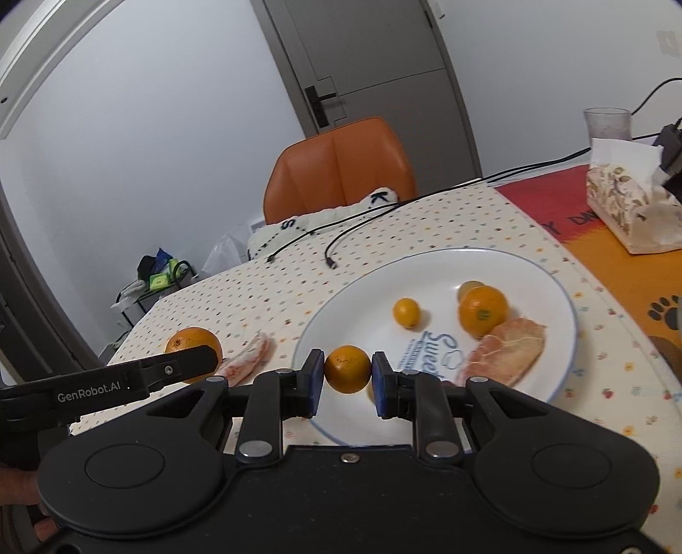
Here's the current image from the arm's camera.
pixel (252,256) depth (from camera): 36 in
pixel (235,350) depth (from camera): 14 in
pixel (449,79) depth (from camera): 56 in
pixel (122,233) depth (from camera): 70 in
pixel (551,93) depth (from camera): 29 in
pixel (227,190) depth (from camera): 67 in
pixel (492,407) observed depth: 3 in
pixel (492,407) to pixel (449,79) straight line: 72 in
